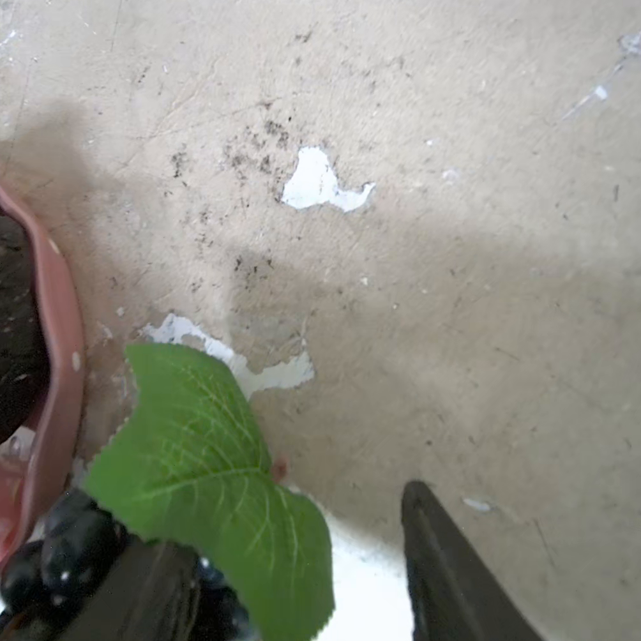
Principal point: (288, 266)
Question: What is the 3D position of the leaf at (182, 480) relative to the camera, given as x, y, z in mm with axes x right, y down, z forward?
Answer: (-23, 41, 88)

